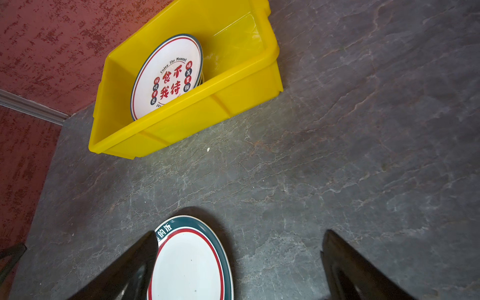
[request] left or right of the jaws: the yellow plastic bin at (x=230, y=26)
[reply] left
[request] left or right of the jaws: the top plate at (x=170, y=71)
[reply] left
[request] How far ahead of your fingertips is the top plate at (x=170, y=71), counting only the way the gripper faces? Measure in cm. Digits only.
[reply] 32.9
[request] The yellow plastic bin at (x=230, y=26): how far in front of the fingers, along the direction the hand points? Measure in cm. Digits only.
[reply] 39.1
